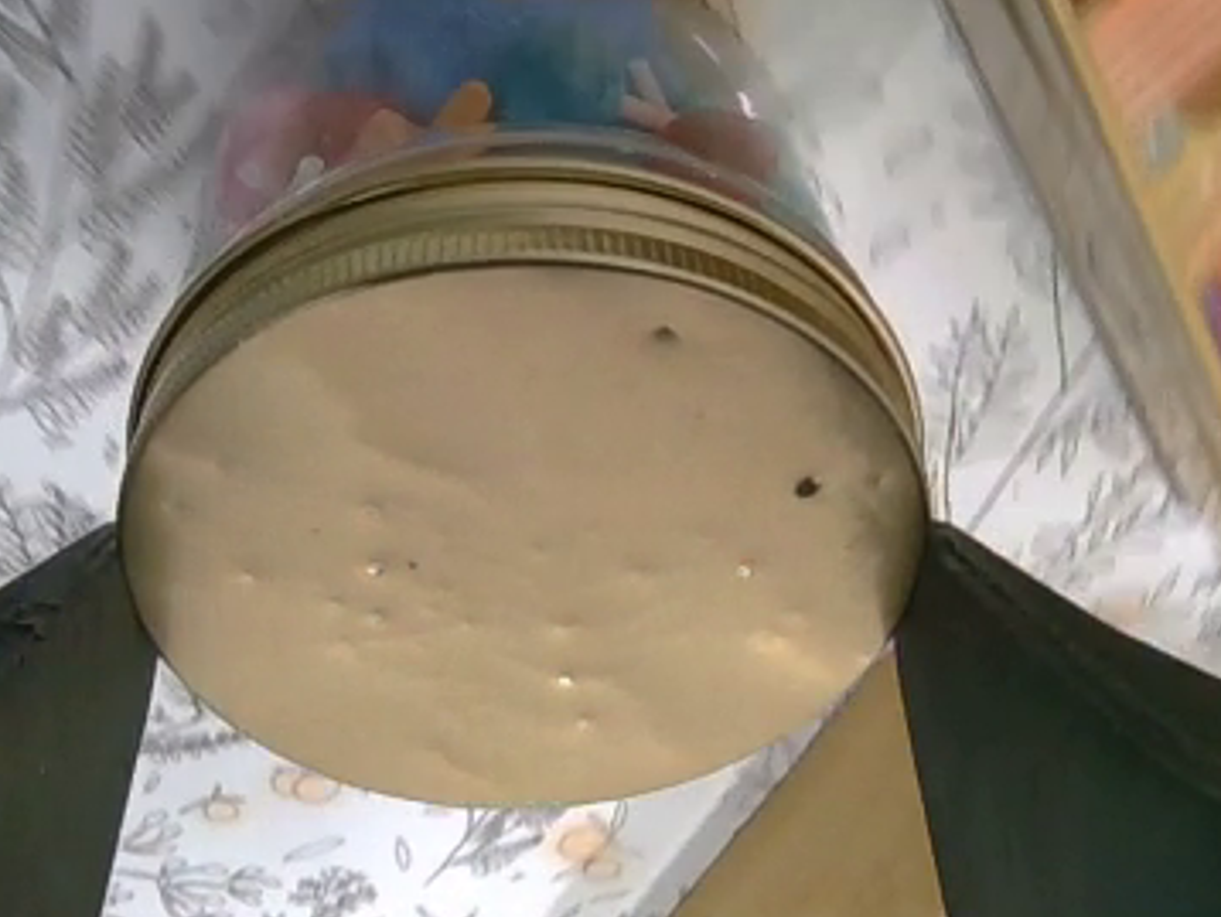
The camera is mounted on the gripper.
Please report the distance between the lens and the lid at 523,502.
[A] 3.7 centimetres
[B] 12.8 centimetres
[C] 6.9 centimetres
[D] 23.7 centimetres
B
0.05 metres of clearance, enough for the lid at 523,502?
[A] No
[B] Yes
A
